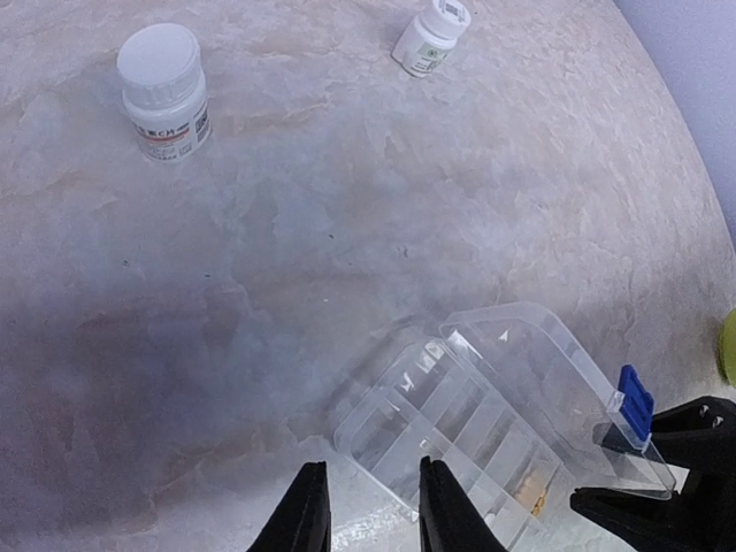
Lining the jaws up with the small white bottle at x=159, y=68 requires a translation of 7 cm left and 10 cm up.
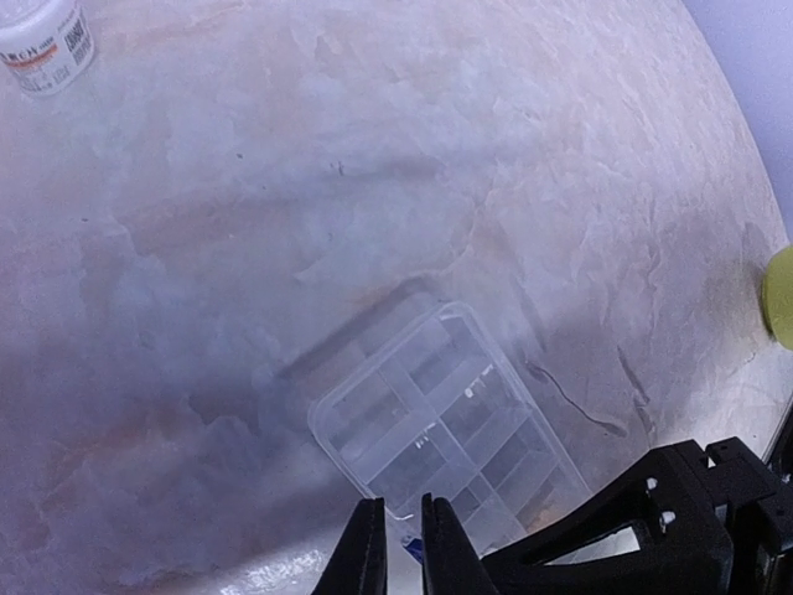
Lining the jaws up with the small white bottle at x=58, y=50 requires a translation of 11 cm left and 12 cm up.
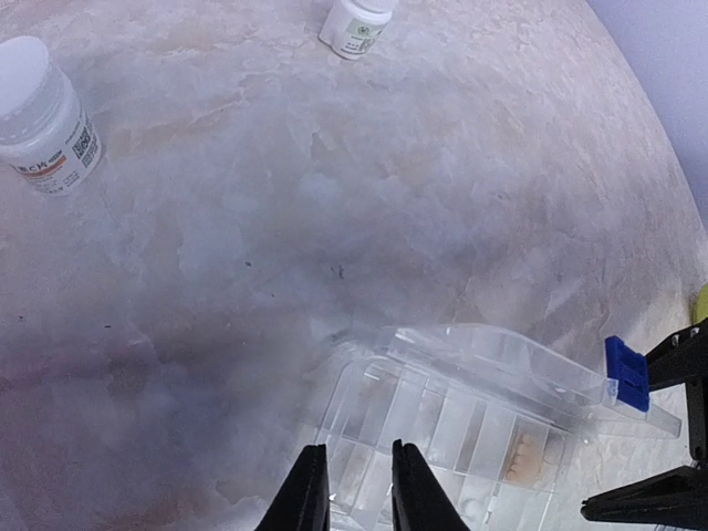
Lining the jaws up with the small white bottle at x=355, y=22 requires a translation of 0 cm left and 12 cm up.
